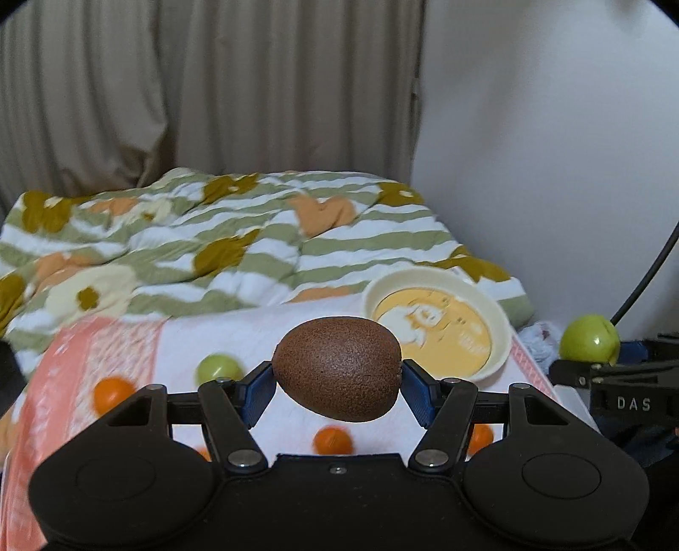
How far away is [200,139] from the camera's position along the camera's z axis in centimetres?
117.5

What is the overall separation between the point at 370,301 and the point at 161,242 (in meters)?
0.702

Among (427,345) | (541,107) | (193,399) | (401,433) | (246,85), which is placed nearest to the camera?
(193,399)

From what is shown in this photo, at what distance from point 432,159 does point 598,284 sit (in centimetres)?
86.7

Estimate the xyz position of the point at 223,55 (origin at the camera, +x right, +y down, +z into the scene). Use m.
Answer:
(-0.472, -0.990, 0.958)

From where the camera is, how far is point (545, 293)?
78.7cm

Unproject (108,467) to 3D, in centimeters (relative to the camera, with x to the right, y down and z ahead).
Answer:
(-5.0, 3.7, 4.7)

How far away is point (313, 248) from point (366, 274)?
0.729 feet

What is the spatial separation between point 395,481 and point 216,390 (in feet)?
0.221

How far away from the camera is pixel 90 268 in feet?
2.152

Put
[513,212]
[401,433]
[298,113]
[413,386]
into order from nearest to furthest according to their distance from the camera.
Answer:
1. [413,386]
2. [401,433]
3. [513,212]
4. [298,113]

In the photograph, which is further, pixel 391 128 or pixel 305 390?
pixel 391 128

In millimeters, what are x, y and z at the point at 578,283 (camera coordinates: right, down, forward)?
(635, -33, 663)

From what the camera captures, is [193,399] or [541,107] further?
[541,107]

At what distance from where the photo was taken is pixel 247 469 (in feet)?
0.190

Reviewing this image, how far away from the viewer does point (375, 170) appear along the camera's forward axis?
1514mm

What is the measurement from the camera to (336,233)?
3.076ft

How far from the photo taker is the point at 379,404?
130 mm

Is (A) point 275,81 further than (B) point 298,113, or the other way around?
(B) point 298,113

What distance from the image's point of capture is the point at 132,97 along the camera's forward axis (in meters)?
0.854

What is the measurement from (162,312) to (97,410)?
0.431 meters

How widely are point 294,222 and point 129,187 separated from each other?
0.901 metres

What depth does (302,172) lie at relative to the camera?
129.1 cm
